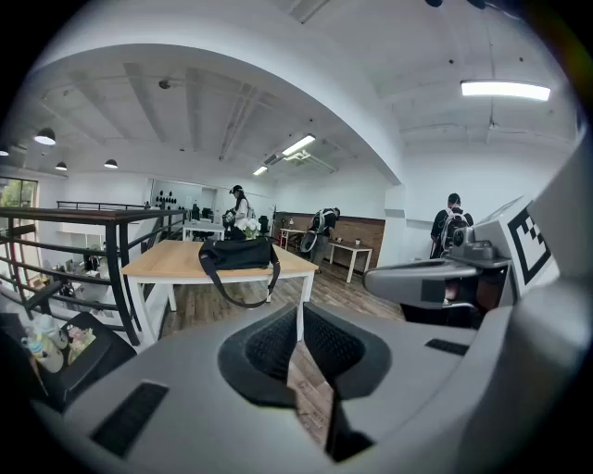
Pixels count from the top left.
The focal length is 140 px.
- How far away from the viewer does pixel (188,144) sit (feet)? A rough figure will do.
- 13 ft.
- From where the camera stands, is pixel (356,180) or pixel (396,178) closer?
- Pixel (396,178).
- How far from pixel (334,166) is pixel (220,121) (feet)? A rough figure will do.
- 12 ft.
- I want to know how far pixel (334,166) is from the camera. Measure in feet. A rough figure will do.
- 13 ft.
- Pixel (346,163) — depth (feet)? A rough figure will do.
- 12 ft.
